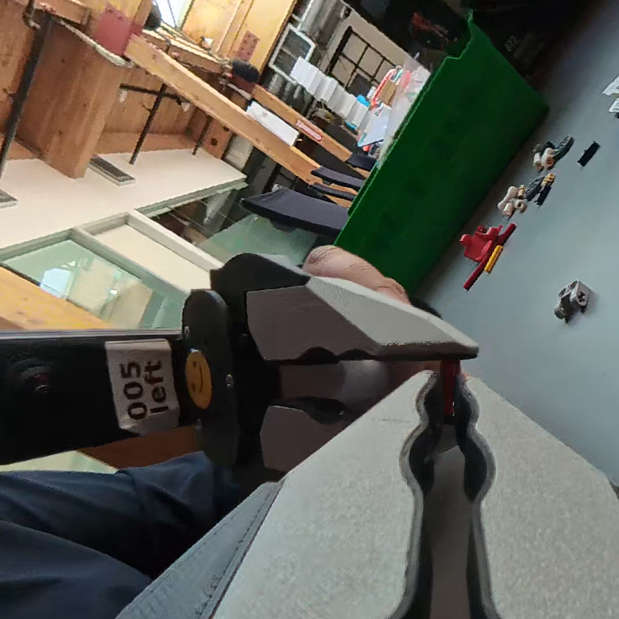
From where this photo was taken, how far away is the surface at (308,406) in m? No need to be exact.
0.20m

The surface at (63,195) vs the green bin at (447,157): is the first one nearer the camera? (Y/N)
N

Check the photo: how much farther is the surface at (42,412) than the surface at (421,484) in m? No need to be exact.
0.12m

